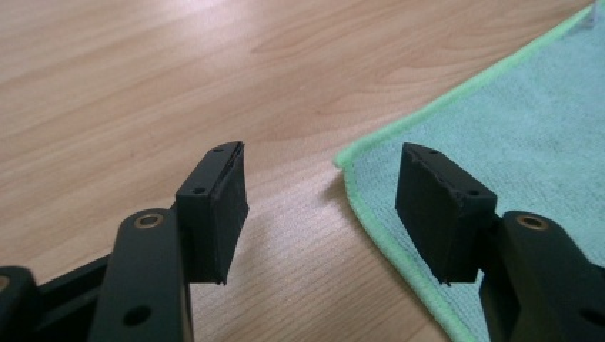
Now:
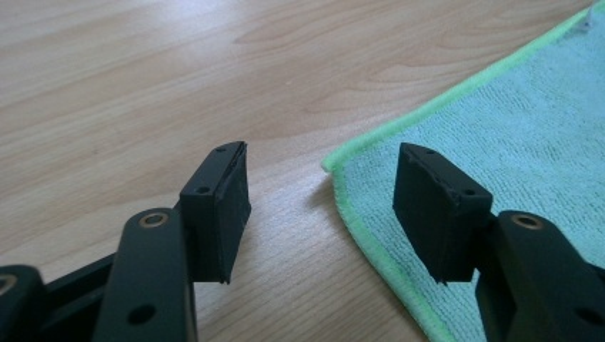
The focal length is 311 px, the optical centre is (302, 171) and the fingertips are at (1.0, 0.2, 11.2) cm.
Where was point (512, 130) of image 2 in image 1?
[515, 125]
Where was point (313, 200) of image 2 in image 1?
[326, 194]
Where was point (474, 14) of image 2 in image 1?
[479, 15]
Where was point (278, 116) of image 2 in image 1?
[294, 118]
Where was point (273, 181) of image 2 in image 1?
[289, 178]
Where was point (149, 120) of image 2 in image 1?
[177, 125]
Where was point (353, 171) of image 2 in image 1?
[362, 167]
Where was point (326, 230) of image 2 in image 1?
[339, 221]
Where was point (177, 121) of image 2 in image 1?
[203, 126]
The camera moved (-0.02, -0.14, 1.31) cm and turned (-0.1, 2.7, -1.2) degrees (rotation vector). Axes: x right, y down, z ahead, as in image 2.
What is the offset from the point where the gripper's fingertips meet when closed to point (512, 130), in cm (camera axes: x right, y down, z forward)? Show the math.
Same point in image 1: (515, 125)
Lens distortion: small
Without the rotation = (515, 125) rotated by (0.1, -2.7, 1.2) degrees = (495, 130)
Disparity in x = 495 - 512 = -17 px
Pixels from centre = 495 - 302 = 193 px
Depth = (focal length * move right - pixels from centre * move ahead) / disparity = (311 * (-0.02) - 193 * 1.31) / (-17) = (-6.22 - 252.83) / (-17) = -259.05 / (-17) = 15.2 cm
Right of the camera = (x - centre x) * depth / focal length = (512 - 302) * 15.2 / 311 = 10.3 cm
Down from the camera = (y - centre y) * depth / focal length = (130 - 171) * 15.2 / 311 = -2.0 cm
Offset = (right, down, depth) - fingertips = (10.3, -2.0, 15.2) - (1.0, 0.2, 11.2) = (9.3, -2.2, 4.0) cm
Between the fingers? no
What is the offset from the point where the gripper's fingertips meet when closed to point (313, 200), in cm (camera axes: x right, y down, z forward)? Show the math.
Same point in image 1: (326, 194)
Lens distortion: small
Without the rotation = (326, 194) rotated by (0.1, -2.7, 1.2) degrees = (311, 194)
Disparity in y = 194 - 200 = -6 px, too small to triangulate
Estimated depth ≈ 13.1 cm
Right of the camera = (x - centre x) * depth / focal length = (313 - 302) * 13.1 / 311 = 0.5 cm
Down from the camera = (y - centre y) * depth / focal length = (200 - 171) * 13.1 / 311 = 1.2 cm
Offset = (right, down, depth) - fingertips = (0.5, 1.2, 13.1) - (1.0, 0.2, 11.2) = (-0.5, 1.0, 1.9) cm
Between the fingers? no
